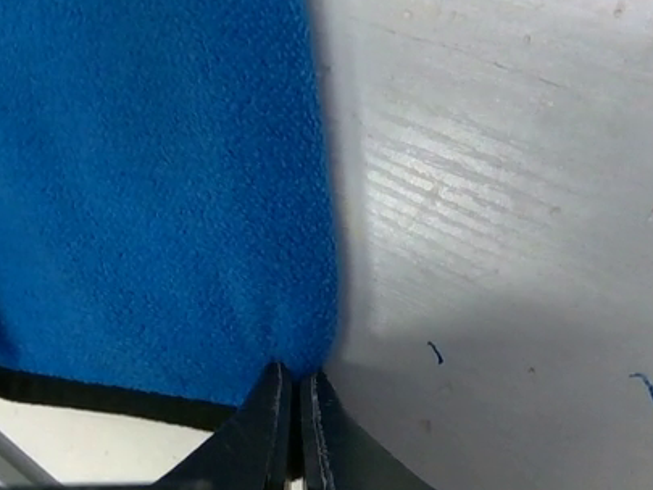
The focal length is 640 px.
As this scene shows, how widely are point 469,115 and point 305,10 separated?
4.0 cm

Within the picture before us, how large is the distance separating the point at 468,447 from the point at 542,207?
0.053 m

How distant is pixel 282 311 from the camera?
14.4 centimetres

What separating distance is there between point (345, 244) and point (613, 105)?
5.8 cm

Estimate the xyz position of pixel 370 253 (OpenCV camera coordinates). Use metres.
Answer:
(0.009, 0.002, 0.135)

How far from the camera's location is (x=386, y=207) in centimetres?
13.1

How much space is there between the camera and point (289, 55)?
13.1 cm

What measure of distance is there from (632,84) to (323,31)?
0.192ft

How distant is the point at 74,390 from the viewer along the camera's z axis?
186 millimetres

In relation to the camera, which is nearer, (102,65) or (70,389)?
(102,65)

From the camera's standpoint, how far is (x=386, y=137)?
0.128 metres

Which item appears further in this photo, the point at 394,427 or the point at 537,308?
the point at 394,427

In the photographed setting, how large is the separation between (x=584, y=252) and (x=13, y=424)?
22.4cm

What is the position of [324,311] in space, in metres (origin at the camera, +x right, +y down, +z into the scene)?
(0.000, 0.015, 0.142)

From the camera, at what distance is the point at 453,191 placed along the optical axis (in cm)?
12.3

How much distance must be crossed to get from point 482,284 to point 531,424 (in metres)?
0.030

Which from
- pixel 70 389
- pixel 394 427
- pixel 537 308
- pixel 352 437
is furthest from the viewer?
pixel 70 389

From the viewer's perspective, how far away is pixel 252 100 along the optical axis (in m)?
0.135

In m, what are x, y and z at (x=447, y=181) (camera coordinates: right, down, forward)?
(0.023, -0.012, 0.123)

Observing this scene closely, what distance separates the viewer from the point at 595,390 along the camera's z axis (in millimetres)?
115

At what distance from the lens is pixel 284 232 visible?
0.140 metres

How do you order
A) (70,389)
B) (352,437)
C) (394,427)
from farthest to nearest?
(70,389), (394,427), (352,437)

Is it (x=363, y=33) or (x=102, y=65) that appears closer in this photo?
(x=363, y=33)
